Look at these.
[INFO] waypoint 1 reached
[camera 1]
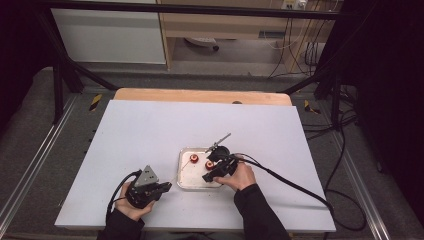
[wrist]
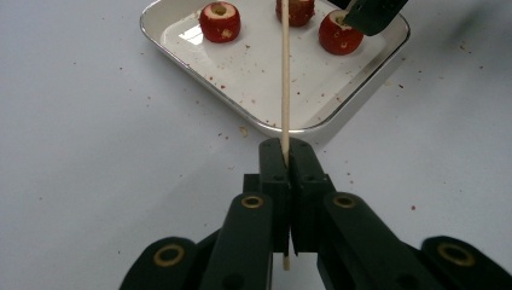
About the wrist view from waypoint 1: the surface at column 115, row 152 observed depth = 14.5 cm.
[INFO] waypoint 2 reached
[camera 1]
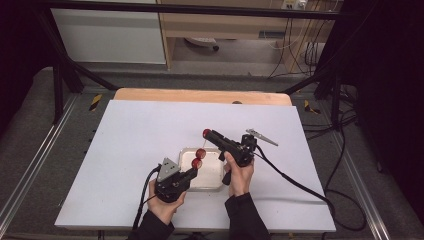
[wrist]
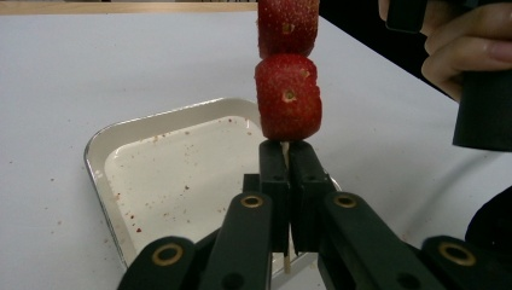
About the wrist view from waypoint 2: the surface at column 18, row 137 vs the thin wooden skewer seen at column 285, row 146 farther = The surface at column 18, row 137.
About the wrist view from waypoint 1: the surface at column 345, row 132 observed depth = 16.0 cm.
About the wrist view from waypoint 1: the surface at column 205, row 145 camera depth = 15.0 cm.
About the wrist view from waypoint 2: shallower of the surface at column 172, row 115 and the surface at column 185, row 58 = The surface at column 172, row 115.
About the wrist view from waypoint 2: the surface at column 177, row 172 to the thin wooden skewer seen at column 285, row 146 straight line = 13.1 cm.
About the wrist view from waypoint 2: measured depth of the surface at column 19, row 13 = 30.9 cm.
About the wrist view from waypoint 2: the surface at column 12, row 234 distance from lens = 14.8 cm.
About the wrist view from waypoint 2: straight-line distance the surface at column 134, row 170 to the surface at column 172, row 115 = 5.5 cm.
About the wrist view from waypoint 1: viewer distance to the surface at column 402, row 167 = 14.9 cm.
